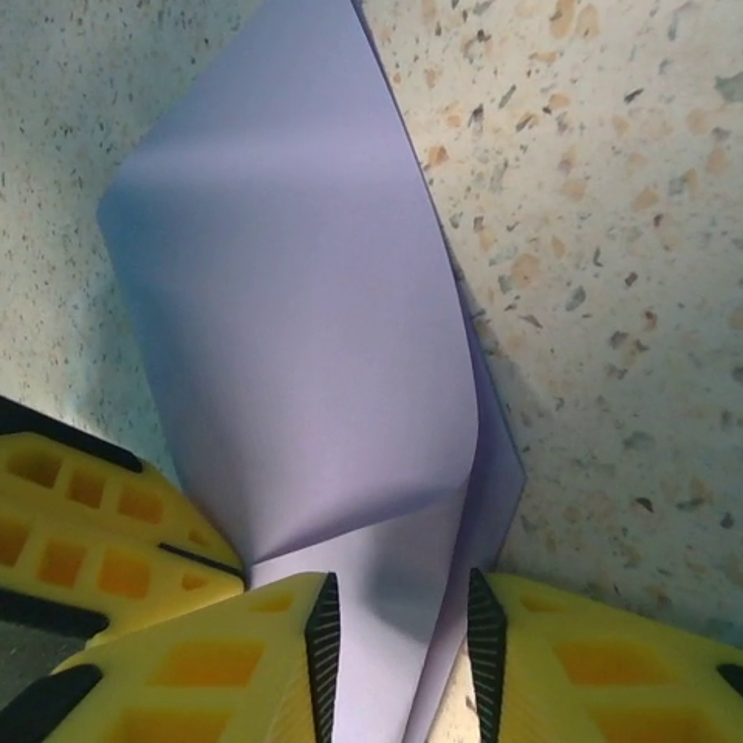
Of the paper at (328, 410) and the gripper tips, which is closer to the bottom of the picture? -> the gripper tips
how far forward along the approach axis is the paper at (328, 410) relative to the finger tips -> 3 centimeters
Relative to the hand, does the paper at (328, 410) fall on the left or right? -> left
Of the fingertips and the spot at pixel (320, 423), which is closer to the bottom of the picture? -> the fingertips
